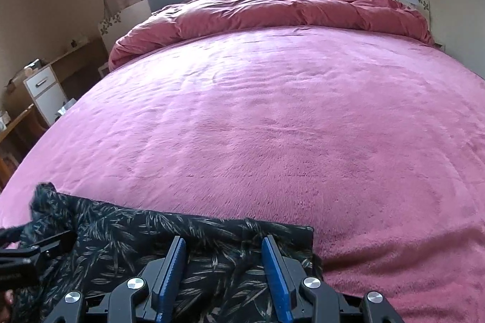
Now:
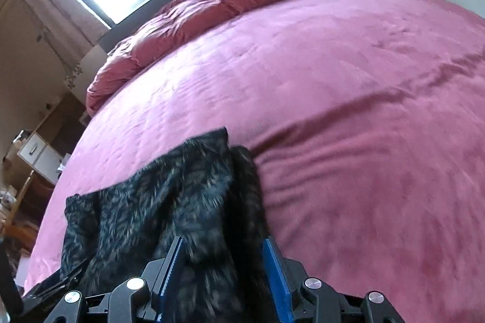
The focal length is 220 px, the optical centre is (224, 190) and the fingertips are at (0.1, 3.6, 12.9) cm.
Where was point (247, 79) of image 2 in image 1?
[324, 117]
